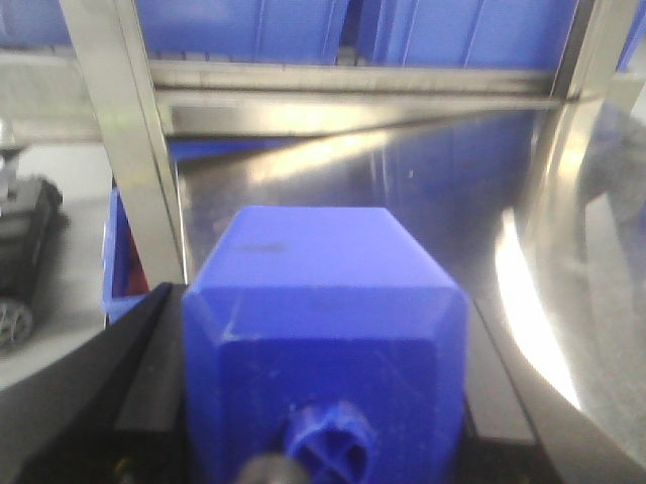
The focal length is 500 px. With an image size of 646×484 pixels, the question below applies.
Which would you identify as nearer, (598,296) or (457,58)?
(598,296)

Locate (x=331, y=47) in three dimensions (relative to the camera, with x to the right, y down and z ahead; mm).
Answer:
(30, -231, 682)

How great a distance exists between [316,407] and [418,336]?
0.058 ft

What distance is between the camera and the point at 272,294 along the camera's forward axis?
0.07 m

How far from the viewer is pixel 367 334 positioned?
0.228ft

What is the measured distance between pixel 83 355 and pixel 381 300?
4.9cm

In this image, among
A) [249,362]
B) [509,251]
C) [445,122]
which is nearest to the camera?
[249,362]

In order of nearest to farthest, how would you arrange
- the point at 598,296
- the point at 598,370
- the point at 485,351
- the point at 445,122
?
the point at 485,351 → the point at 598,370 → the point at 598,296 → the point at 445,122

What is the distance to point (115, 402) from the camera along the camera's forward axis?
7.5cm

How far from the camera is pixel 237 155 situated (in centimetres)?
57.7

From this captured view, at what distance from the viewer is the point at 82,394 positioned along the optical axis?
0.07 m

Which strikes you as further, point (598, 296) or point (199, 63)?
point (199, 63)

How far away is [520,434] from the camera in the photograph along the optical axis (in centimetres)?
7.1

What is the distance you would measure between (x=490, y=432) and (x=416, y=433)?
1.0 cm

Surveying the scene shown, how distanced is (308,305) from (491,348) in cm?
4.1

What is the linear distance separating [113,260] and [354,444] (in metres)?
0.83

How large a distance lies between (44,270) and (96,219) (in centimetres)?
24.1

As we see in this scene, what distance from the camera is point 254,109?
0.56 meters

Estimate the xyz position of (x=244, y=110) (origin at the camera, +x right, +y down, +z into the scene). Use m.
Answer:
(-0.073, -0.121, 0.562)

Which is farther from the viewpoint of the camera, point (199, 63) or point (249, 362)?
point (199, 63)

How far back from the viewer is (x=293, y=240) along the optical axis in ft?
0.34

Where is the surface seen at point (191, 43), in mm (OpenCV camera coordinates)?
(-142, -209, 604)

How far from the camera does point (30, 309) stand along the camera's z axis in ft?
4.15
